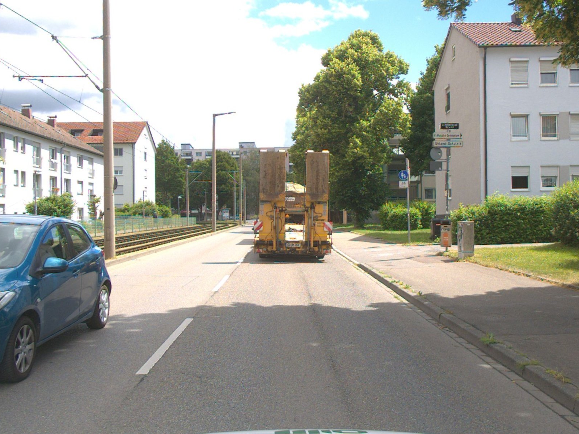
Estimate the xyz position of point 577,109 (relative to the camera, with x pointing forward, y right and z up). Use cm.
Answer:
(2976, 1468, 521)

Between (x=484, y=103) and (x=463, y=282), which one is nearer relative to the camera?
(x=463, y=282)

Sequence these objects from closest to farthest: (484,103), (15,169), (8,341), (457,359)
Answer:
(8,341) < (457,359) < (484,103) < (15,169)

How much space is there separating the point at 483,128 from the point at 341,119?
70.6 feet

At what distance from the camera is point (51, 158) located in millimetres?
56487

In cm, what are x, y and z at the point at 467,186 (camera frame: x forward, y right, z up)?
(3221, 984, 160)

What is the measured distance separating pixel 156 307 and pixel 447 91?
30450 millimetres

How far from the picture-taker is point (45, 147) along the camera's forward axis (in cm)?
5470

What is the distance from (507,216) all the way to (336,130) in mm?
25650

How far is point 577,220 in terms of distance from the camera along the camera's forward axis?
17478 mm

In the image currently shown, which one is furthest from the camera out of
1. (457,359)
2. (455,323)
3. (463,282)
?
(463,282)

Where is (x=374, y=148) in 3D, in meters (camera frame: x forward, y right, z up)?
(48.84, 7.12, 5.50)

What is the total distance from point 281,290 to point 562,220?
10596 millimetres

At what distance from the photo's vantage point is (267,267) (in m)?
16.9

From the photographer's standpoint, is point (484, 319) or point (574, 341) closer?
point (574, 341)

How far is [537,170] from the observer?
29789mm

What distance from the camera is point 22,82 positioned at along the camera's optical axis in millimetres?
19253

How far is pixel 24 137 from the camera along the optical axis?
5061cm

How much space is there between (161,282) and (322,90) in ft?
127

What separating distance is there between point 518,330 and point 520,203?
19867 mm

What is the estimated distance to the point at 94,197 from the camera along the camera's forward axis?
67.2m

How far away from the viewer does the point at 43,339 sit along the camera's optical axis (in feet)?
18.8

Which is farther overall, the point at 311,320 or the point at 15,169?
the point at 15,169
